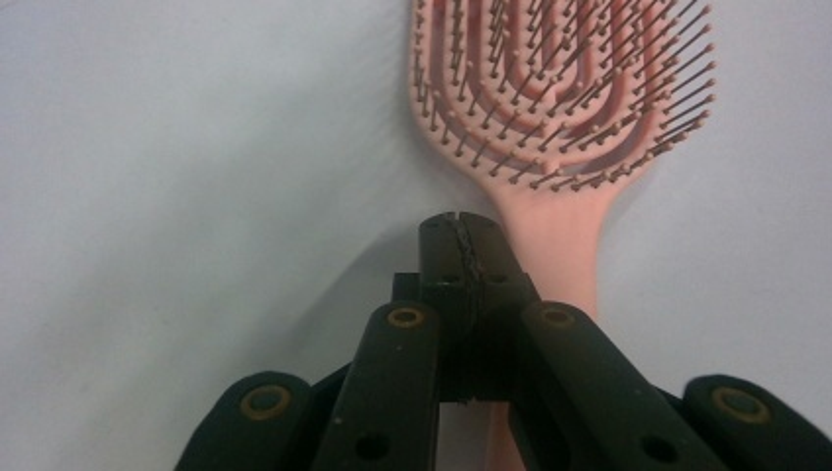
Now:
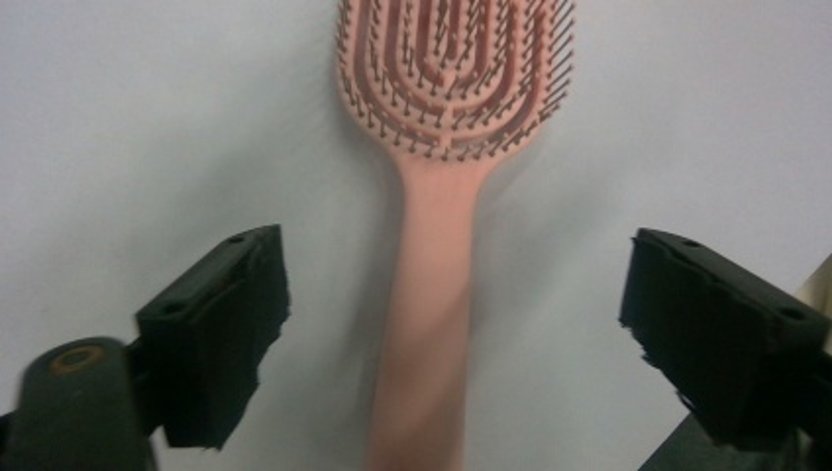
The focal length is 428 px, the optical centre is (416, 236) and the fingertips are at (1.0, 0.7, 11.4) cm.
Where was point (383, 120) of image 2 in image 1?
[473, 147]
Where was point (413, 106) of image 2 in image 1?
[508, 127]
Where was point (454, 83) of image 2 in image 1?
[556, 97]
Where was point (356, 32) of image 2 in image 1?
[430, 47]
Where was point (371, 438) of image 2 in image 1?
out of view
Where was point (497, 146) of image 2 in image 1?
[618, 170]
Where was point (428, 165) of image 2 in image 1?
[536, 198]
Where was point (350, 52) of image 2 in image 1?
[425, 70]
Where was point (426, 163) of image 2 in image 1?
[533, 196]
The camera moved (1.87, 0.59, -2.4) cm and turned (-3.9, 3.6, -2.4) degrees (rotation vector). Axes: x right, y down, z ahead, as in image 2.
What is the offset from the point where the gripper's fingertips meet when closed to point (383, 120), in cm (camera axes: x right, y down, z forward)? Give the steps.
Match in image 1: (473, 147)
Lens distortion: small
Without the rotation = (473, 147) rotated by (3.9, -3.6, 2.4) degrees = (451, 119)
Disparity in x = 451 - 383 = 68 px
Pixels from centre = 451 - 416 = 35 px
Depth = (focal length · move right - pixels from centre · move ahead) / disparity = (428 · 1.87 - 35 · (-2.4)) / 68 = (800.36 - (-84)) / 68 = 884.36 / 68 = 13.0 cm
Right of the camera = (x - centre x) · depth / focal length = (383 - 416) · 13.0 / 428 = -1.0 cm
Down from the camera = (y - centre y) · depth / focal length = (120 - 236) · 13.0 / 428 = -3.5 cm
Offset = (right, down, depth) - fingertips = (-1.0, -3.5, 13.0) - (1.0, 0.7, 11.4) = (-2.0, -4.2, 1.6) cm
Between the fingers? no
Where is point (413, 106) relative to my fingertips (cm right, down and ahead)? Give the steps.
Match in image 1: (508, 127)
Lens distortion: small
Without the rotation = (508, 127) rotated by (3.9, -3.6, 2.4) degrees = (487, 100)
Disparity in x = 487 - 413 = 74 px
Pixels from centre = 487 - 416 = 71 px
Depth = (focal length · move right - pixels from centre · move ahead) / disparity = (428 · 1.87 - 71 · (-2.4)) / 74 = (800.36 - (-170.4)) / 74 = 970.76 / 74 = 13.1 cm
Right of the camera = (x - centre x) · depth / focal length = (413 - 416) · 13.1 / 428 = -0.1 cm
Down from the camera = (y - centre y) · depth / focal length = (106 - 236) · 13.1 / 428 = -4.0 cm
Offset = (right, down, depth) - fingertips = (-0.1, -4.0, 13.1) - (1.0, 0.7, 11.4) = (-1.1, -4.7, 1.7) cm
Between the fingers? no
